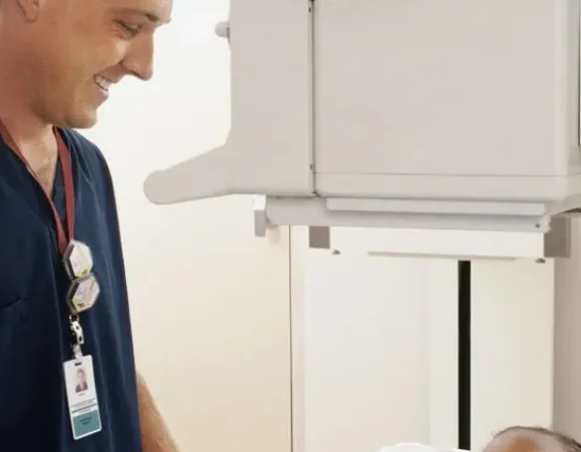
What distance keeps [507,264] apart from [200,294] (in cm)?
110

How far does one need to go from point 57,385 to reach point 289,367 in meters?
2.30

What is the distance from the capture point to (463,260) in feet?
9.23

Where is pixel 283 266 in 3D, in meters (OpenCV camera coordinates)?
(-0.02, 0.12, 3.60)

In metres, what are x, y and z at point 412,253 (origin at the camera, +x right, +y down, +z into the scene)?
(0.27, 0.06, 2.70)

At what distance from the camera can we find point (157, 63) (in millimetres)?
3628

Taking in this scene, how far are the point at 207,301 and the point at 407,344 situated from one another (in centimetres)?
68

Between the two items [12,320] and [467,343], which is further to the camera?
[467,343]

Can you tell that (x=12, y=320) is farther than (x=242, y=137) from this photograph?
Yes

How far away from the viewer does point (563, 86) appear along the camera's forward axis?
101cm

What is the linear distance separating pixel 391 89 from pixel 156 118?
2668 mm

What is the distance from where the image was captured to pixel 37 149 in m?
1.47

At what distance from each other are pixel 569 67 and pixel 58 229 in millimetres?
668

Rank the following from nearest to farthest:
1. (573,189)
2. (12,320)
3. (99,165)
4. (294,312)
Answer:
(573,189) < (12,320) < (99,165) < (294,312)

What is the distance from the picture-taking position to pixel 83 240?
149 centimetres

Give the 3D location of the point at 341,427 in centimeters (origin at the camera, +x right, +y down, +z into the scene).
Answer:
(14, 56, 339)

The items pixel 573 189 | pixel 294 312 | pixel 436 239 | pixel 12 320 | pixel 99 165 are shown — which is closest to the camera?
pixel 573 189

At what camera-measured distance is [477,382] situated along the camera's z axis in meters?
2.96

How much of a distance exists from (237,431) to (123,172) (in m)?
0.86

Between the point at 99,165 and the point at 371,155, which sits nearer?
the point at 371,155

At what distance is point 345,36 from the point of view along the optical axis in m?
1.08

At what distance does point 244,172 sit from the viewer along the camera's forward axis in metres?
1.12

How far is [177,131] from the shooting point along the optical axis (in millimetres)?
3659
